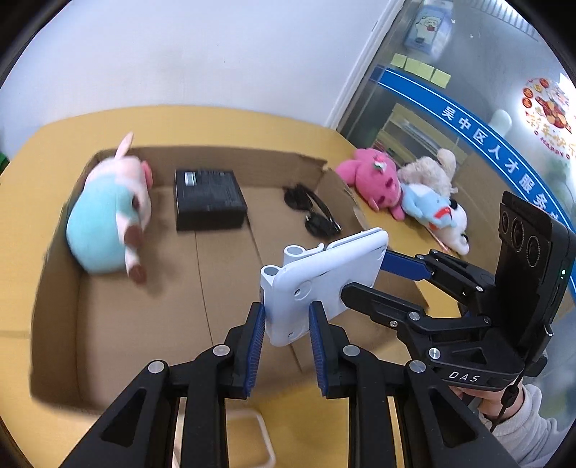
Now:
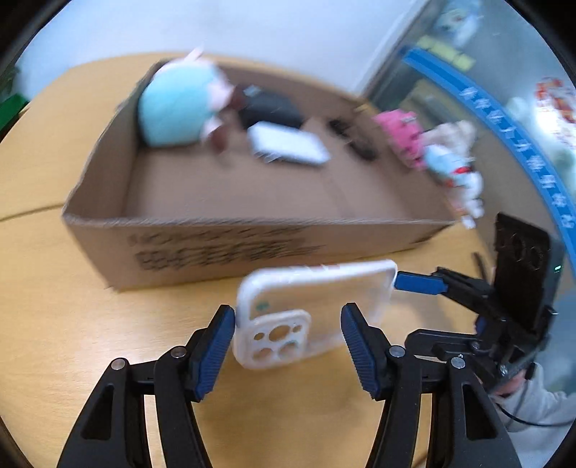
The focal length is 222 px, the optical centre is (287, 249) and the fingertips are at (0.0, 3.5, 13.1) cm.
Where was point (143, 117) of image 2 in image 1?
[73, 247]
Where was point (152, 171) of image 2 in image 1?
[93, 300]
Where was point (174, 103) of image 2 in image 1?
[90, 240]
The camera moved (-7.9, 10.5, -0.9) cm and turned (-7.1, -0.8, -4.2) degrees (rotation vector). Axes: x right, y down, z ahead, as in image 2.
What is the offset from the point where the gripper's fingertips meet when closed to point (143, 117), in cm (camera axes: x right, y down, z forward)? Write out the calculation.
In image 1: (73, 247)
Lens distortion: too large to triangulate
Estimated depth ≈ 16.4 cm
Right of the camera ≈ -15.1 cm
Down from the camera ≈ -13.8 cm
From the fingertips = (right, down, depth) − fingertips = (-15.1, -13.8, 16.4) − (0.0, 3.5, 13.1) = (-15.1, -17.3, 3.3) cm
Between the fingers? no
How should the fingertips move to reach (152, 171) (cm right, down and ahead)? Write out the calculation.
In image 1: (93, 300)
Lens distortion: too large to triangulate
Estimated depth ≈ 19.9 cm
Right of the camera ≈ -14.8 cm
Down from the camera ≈ -8.6 cm
From the fingertips = (right, down, depth) − fingertips = (-14.8, -8.6, 19.9) − (0.0, 3.5, 13.1) = (-14.8, -12.1, 6.8) cm
Between the fingers? no
